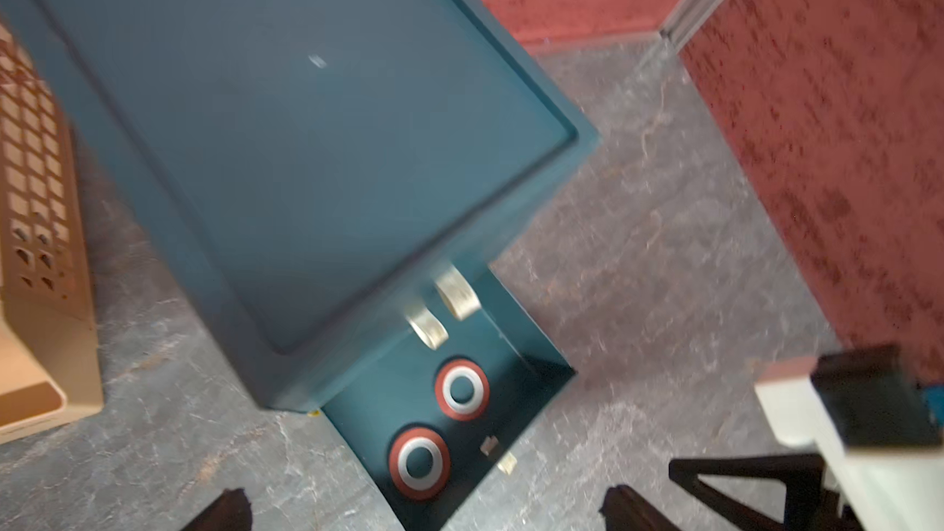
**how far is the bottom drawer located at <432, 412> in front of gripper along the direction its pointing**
20.0 cm

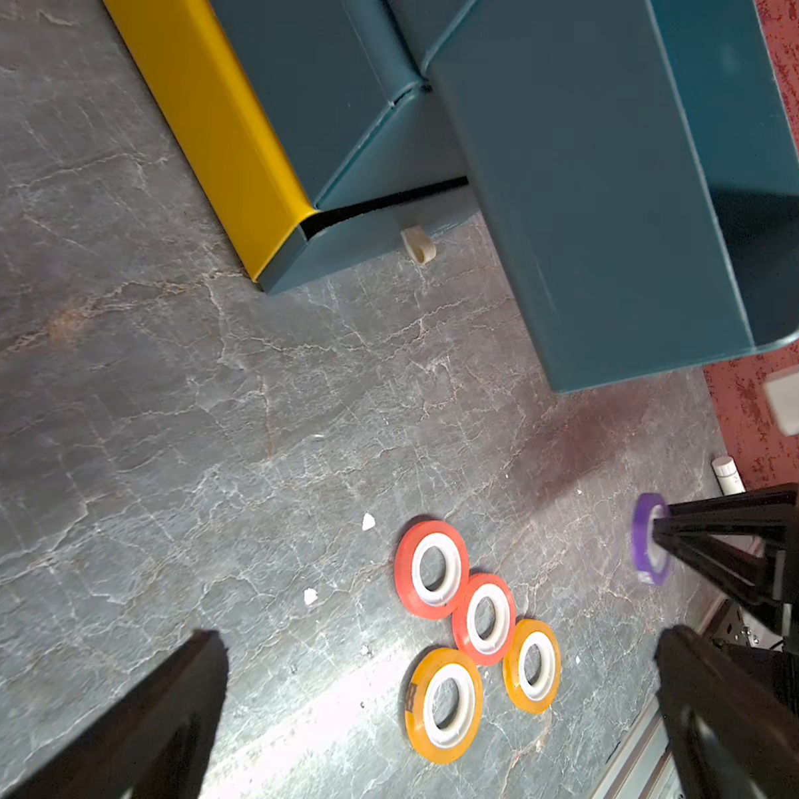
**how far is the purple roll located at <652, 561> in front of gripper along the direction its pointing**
15.4 cm

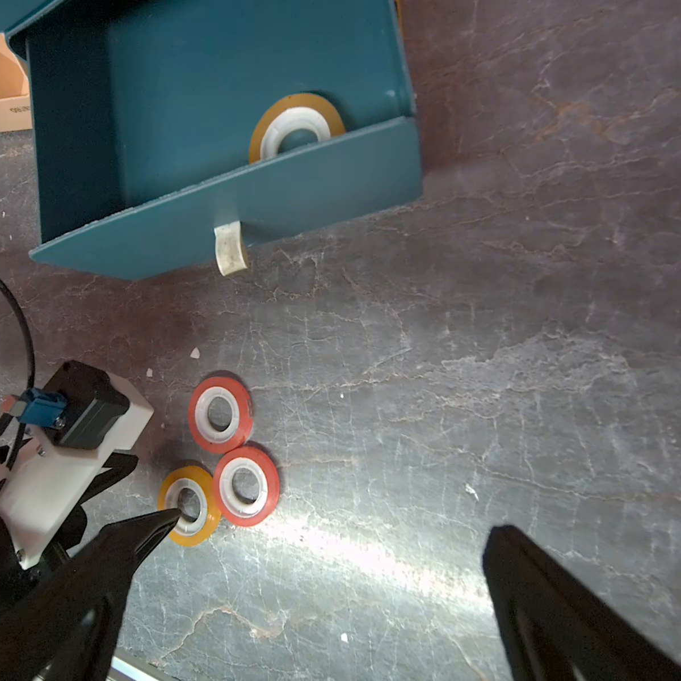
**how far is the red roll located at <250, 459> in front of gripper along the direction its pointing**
15.0 cm

